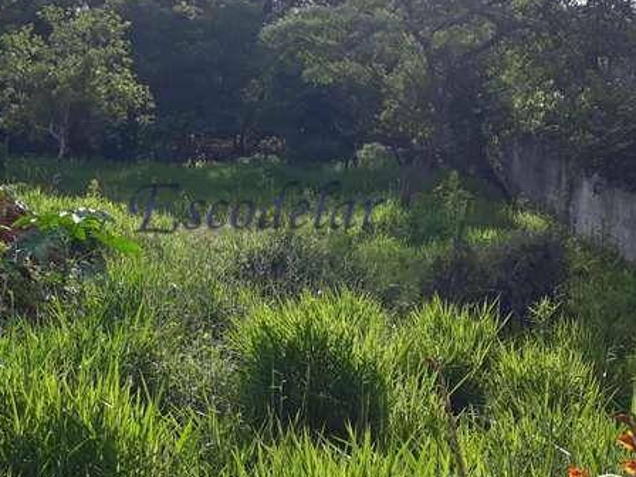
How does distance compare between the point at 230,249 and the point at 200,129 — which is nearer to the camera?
the point at 230,249

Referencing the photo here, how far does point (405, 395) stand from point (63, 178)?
14480 millimetres

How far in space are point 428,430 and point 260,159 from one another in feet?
63.7

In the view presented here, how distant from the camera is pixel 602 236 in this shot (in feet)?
39.4

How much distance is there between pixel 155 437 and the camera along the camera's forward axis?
403 cm

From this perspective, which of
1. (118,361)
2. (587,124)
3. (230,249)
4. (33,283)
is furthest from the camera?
(587,124)

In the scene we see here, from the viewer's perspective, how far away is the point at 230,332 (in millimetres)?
6326

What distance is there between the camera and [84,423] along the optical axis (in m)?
3.95

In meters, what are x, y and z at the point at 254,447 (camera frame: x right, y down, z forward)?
(-0.26, 0.85, 4.25)

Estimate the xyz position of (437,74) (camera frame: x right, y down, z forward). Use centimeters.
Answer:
(198, -274, 1727)

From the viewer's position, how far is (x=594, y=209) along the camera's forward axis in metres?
12.5

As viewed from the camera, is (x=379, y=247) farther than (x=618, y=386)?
Yes

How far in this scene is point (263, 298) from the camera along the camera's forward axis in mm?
7396

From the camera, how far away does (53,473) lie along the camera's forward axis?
3754mm

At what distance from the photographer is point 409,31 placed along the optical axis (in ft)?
55.6

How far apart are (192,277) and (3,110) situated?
15029 millimetres

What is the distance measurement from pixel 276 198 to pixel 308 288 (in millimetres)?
10492

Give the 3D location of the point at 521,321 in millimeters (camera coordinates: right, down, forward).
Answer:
(1467, 594, 7749)

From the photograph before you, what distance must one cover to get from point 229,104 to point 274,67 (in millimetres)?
1807

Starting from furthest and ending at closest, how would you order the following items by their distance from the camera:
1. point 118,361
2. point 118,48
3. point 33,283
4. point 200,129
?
point 200,129
point 118,48
point 33,283
point 118,361

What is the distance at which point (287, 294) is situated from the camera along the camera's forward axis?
292 inches

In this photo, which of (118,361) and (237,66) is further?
(237,66)

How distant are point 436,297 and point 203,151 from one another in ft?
63.6
